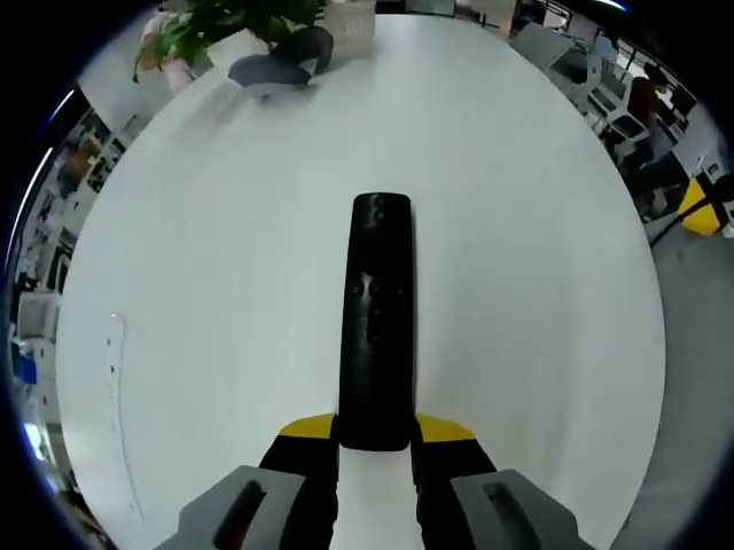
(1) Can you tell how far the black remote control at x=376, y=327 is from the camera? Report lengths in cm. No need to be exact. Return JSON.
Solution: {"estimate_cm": 12}
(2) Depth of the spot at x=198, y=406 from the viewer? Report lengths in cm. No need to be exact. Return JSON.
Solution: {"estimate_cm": 13}
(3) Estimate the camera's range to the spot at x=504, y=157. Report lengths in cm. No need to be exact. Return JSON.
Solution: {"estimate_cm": 18}
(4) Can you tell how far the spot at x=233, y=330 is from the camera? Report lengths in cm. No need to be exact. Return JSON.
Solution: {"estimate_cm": 15}
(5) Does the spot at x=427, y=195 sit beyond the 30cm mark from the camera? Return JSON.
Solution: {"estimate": false}
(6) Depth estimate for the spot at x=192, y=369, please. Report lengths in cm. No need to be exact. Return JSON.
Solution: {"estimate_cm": 14}
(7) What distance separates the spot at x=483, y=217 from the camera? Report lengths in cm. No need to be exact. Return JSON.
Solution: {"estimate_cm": 16}
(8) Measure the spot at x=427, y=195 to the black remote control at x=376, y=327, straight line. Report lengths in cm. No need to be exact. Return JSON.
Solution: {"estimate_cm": 11}
